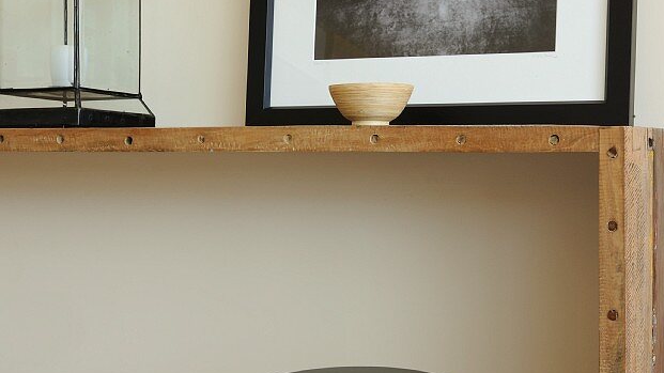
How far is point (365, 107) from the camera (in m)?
1.729
